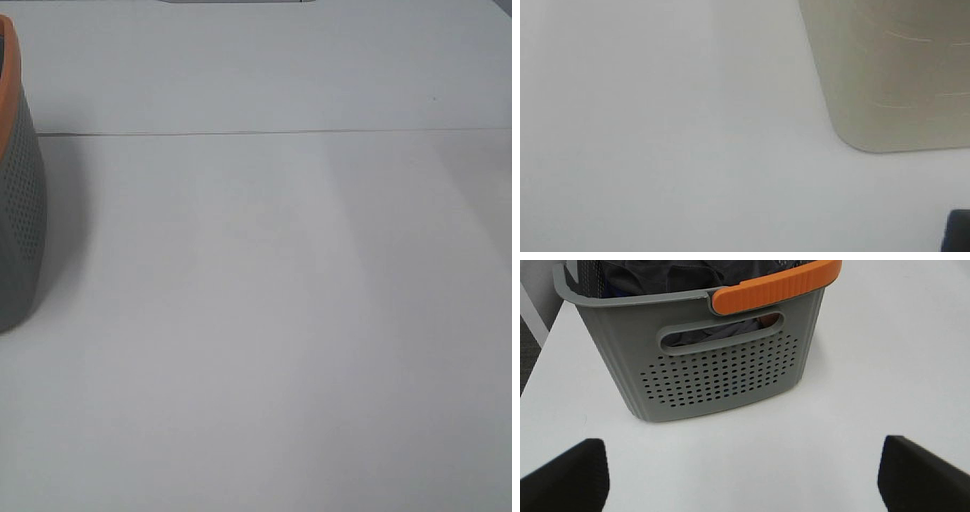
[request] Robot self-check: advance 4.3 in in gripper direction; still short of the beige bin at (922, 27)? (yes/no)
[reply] yes
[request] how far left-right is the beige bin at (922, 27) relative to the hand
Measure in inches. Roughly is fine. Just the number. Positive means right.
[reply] 4
